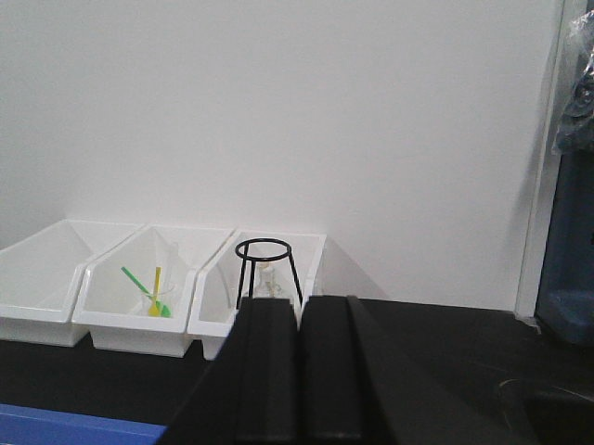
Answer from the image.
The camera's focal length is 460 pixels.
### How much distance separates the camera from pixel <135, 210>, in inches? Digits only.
31.6

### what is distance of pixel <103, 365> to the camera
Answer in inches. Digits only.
23.6

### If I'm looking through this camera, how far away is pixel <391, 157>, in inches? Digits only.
27.9

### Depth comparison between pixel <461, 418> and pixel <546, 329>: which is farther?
pixel <546, 329>

